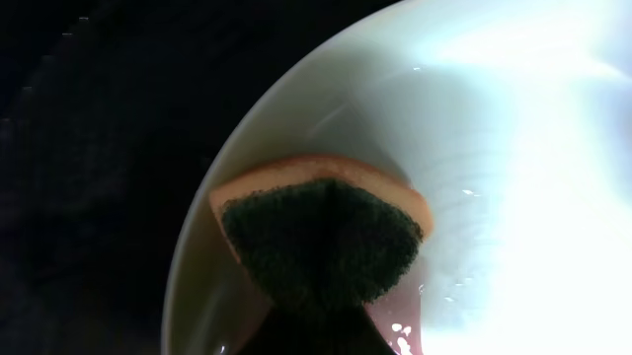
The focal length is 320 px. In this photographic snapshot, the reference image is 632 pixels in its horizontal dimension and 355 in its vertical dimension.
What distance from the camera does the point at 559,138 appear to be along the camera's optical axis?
4.04 inches

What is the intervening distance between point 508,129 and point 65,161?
136mm

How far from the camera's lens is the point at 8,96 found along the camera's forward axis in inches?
3.56

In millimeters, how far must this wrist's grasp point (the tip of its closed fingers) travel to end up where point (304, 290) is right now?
17

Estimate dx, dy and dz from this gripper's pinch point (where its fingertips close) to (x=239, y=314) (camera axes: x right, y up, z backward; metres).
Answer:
(-0.023, -0.007, -0.001)

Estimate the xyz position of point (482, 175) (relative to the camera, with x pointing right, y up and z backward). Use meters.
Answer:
(0.052, 0.001, -0.102)

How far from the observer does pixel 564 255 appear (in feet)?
0.343

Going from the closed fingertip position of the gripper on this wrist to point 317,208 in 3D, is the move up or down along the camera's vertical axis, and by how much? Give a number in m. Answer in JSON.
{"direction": "up", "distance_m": 0.026}

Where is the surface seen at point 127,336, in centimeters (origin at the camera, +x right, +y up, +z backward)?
(-5.9, -5.0, -9.9)

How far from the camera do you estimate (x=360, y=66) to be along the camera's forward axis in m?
0.095

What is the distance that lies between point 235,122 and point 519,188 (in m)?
0.092

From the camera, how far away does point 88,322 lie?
0.320 ft

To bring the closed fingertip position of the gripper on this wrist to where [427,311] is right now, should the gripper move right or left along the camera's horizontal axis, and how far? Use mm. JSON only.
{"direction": "right", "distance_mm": 36}

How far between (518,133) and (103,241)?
0.438 feet

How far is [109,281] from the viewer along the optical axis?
3.83 inches

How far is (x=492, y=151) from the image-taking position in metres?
0.102

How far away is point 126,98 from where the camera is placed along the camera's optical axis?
0.307 feet

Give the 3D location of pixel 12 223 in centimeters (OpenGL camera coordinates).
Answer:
(-9.0, -1.3, -9.4)

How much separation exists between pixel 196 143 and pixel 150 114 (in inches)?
0.61

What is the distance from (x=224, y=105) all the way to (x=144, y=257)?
0.173 ft

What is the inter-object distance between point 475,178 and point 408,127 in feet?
0.090

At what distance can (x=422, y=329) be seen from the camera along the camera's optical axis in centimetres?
10.3
